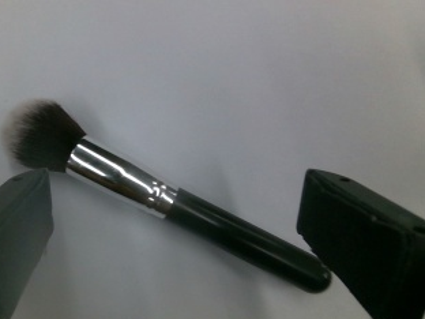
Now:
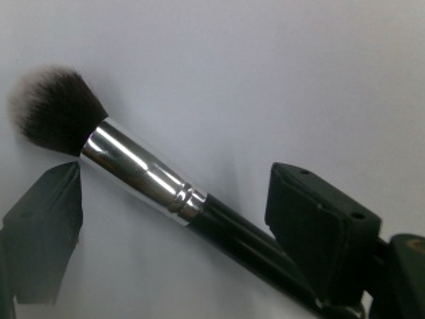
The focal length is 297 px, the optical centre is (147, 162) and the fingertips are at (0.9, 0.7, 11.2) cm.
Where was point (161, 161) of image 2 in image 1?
[136, 166]
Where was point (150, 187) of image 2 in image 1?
[128, 189]
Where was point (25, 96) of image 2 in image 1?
[14, 125]
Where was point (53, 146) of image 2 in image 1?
[42, 164]
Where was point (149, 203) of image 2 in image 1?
[129, 203]
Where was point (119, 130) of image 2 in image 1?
[96, 144]
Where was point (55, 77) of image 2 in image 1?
[38, 107]
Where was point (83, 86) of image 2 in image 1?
[63, 112]
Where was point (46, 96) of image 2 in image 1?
[32, 123]
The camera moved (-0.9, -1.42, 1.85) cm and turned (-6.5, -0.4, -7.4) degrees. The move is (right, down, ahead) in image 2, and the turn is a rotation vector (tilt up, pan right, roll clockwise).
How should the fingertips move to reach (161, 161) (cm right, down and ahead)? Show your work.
In image 1: (136, 166)
Lens distortion: small
Without the rotation = (136, 166) rotated by (6.5, 0.4, 7.4) degrees = (140, 131)
Parallax in y = 131 - 161 = -30 px
Pixels from centre = 131 - 162 = -31 px
Depth = (focal length * move down - pixels from centre * move ahead) / parallax = (297 * (-1.42) - (-31) * 1.85) / (-30) = (-421.74 - (-57.35)) / (-30) = -364.39 / (-30) = 12.1 cm
Right of the camera = (x - centre x) * depth / focal length = (161 - 147) * 12.1 / 297 = 0.6 cm
Down from the camera = (y - centre y) * depth / focal length = (161 - 162) * 12.1 / 297 = 0.0 cm
From the fingertips = (right, down, depth) - fingertips = (0.6, 0.0, 12.1) - (0.9, 0.7, 11.2) = (-0.3, -0.7, 0.9) cm
Would the fingertips close on that exact spot? maybe
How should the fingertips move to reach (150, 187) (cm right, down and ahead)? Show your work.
In image 1: (128, 189)
Lens distortion: small
Without the rotation = (128, 189) rotated by (6.5, 0.4, 7.4) degrees = (129, 153)
Parallax in y = 153 - 187 = -34 px
Pixels from centre = 153 - 162 = -9 px
Depth = (focal length * move down - pixels from centre * move ahead) / parallax = (297 * (-1.42) - (-9) * 1.85) / (-34) = (-421.74 - (-16.65)) / (-34) = -405.09 / (-34) = 11.9 cm
Right of the camera = (x - centre x) * depth / focal length = (150 - 147) * 11.9 / 297 = 0.1 cm
Down from the camera = (y - centre y) * depth / focal length = (187 - 162) * 11.9 / 297 = 1.0 cm
From the fingertips = (right, down, depth) - fingertips = (0.1, 1.0, 11.9) - (0.9, 0.7, 11.2) = (-0.8, 0.3, 0.7) cm
Would the fingertips close on that exact spot? maybe
